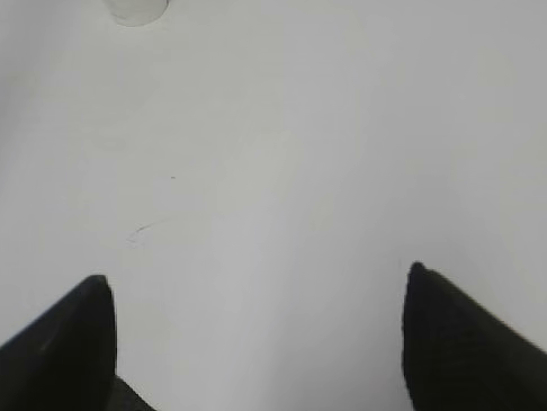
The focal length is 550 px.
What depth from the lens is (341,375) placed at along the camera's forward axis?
32.9 centimetres

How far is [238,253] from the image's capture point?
1.229 feet

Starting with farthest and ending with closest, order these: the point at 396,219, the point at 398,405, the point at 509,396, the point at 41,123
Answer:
the point at 41,123 > the point at 396,219 > the point at 398,405 > the point at 509,396

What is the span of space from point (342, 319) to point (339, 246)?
0.05 m

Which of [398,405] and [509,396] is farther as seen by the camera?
[398,405]

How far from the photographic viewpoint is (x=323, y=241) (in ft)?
1.23

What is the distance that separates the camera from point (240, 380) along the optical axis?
33.2 cm

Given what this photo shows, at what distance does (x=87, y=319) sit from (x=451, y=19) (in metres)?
0.46

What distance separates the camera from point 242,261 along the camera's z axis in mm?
371

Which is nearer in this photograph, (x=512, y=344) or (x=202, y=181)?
(x=512, y=344)

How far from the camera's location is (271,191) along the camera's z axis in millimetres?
399

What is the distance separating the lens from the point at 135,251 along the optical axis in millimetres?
381

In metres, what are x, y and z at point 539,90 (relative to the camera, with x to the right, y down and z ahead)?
(0.204, -0.088, 0.429)

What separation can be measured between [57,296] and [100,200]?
0.249 feet

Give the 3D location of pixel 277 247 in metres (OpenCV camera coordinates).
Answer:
(0.003, 0.028, 0.376)

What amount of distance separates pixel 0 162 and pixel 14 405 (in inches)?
15.89

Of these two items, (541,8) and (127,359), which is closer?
(127,359)

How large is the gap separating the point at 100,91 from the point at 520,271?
1.147ft

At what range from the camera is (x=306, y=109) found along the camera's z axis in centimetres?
43.7

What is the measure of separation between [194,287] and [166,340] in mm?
38

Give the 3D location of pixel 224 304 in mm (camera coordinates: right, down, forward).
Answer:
(-32, 64, 357)

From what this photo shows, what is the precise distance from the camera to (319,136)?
422 mm

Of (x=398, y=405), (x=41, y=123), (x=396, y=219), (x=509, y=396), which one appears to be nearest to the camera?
(x=509, y=396)
